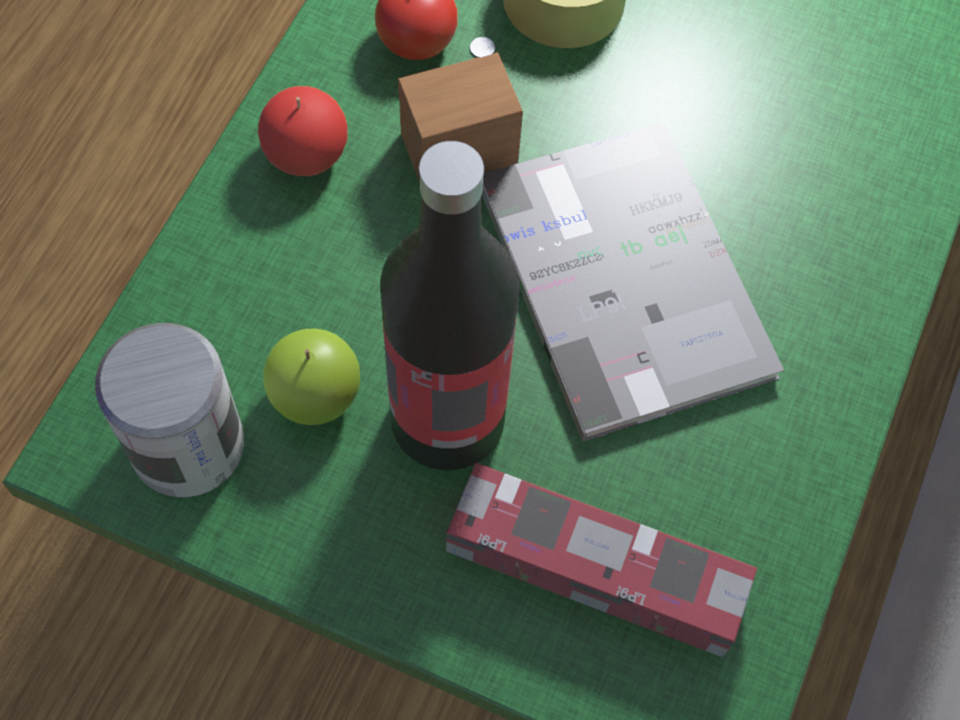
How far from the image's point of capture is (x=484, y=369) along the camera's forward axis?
2.562ft

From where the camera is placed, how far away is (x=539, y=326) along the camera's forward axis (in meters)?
0.94

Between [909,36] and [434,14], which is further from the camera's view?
[909,36]

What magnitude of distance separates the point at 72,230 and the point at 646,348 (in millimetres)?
966

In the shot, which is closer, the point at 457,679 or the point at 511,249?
the point at 457,679

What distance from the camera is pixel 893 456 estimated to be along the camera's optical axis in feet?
5.18

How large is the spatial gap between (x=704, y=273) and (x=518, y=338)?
136mm

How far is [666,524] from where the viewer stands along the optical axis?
898mm

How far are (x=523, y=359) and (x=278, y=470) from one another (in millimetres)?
180

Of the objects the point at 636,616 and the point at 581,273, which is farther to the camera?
the point at 581,273

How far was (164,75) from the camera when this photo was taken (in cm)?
177.6

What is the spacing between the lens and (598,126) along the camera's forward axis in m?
1.03

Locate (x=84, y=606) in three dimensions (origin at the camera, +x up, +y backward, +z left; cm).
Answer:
(-26.2, -148.2, 42.1)

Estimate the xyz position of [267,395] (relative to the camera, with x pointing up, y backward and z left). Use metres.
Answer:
(-0.023, -0.897, 0.137)

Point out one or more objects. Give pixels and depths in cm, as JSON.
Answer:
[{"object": "block", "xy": [462, 111], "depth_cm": 95.1}, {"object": "bottle", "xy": [449, 319], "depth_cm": 72.9}]

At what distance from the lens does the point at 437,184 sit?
2.132 feet

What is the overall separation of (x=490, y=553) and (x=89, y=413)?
285 mm

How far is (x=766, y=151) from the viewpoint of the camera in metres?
1.02
